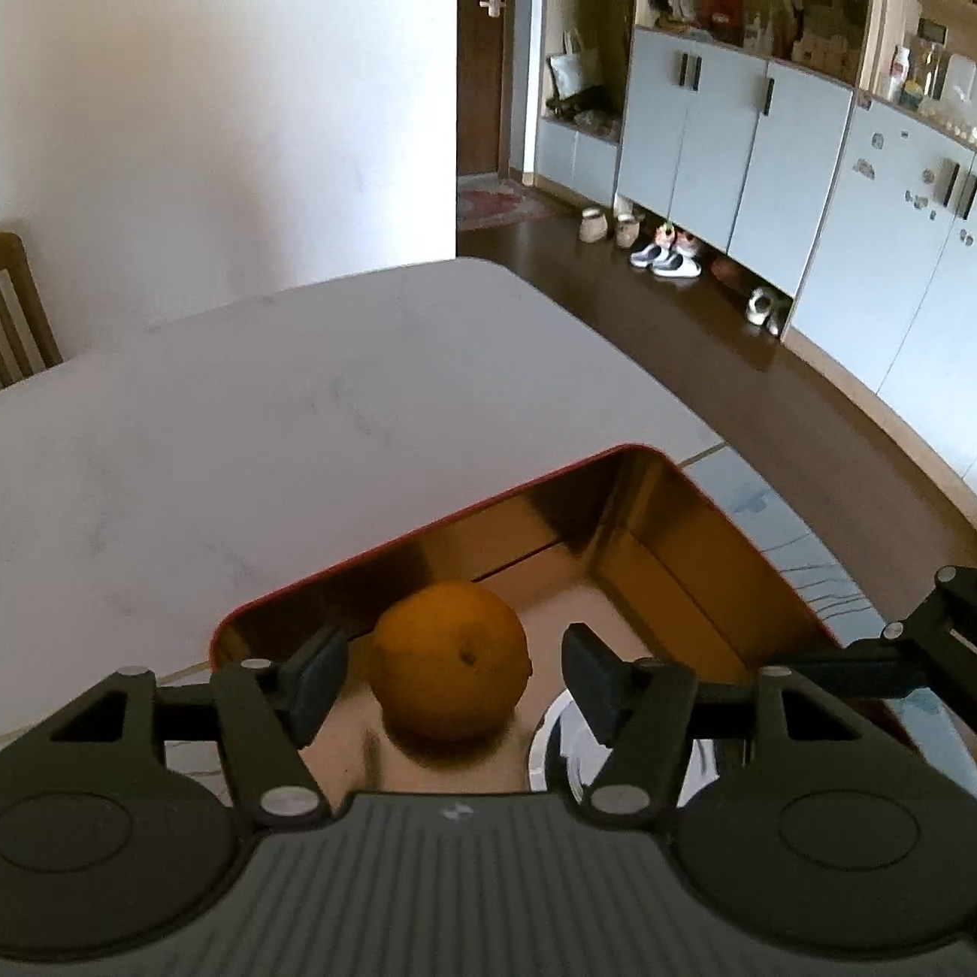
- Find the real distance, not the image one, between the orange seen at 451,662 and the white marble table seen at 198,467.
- 0.202 metres.
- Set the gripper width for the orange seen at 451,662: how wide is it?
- 0.052 metres.
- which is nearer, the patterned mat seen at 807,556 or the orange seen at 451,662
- The orange.
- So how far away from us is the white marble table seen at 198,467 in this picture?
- 0.291 metres.
